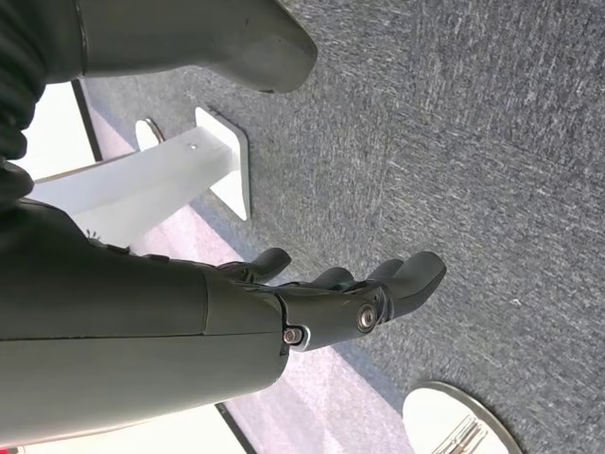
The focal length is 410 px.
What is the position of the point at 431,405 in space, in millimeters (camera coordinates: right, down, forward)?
(300, 413, 919)

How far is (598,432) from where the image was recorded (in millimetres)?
642

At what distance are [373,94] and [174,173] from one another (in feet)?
2.08

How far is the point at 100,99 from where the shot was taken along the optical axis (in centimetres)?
235.2

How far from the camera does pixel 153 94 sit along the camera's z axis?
1.65m

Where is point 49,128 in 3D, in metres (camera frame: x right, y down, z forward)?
(-1.598, -0.627, 2.661)

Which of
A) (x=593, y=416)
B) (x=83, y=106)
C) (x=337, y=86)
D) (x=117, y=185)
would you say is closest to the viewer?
(x=593, y=416)

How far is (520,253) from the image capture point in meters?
0.64

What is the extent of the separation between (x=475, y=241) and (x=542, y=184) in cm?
16.1

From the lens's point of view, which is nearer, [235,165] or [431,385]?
[431,385]

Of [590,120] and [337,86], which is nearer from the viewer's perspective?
[590,120]

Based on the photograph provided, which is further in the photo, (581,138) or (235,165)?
(235,165)

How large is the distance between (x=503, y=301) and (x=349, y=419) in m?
0.85

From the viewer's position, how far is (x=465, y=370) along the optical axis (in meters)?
0.84

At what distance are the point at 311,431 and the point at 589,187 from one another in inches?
59.53

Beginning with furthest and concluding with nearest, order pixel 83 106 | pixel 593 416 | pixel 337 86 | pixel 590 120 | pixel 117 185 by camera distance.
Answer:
pixel 83 106
pixel 117 185
pixel 337 86
pixel 593 416
pixel 590 120

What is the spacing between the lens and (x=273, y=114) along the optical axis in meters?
1.05

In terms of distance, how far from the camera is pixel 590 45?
46.8 centimetres

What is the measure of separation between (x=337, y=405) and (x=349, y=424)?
0.238 ft

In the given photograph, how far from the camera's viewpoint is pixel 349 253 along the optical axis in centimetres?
101.2

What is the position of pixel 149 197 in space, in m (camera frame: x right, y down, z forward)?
(-0.411, -0.081, 1.127)

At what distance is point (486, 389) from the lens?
2.651 ft

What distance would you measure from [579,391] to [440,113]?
20.28 inches
